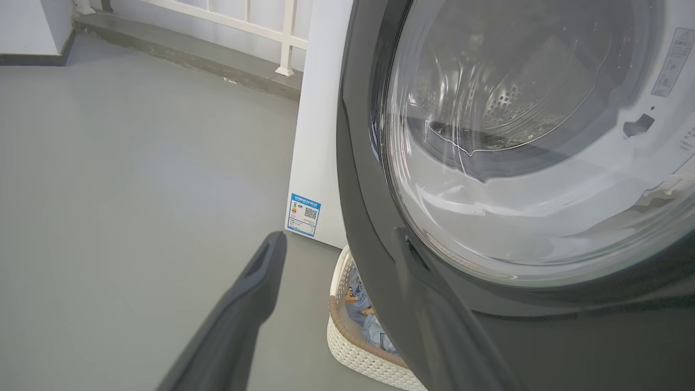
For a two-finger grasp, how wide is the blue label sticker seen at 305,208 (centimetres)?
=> 6.1 centimetres
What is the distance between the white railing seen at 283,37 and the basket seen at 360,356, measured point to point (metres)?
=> 1.148 metres
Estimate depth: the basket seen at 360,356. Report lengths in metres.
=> 0.371 metres
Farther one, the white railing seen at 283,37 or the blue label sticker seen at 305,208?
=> the white railing
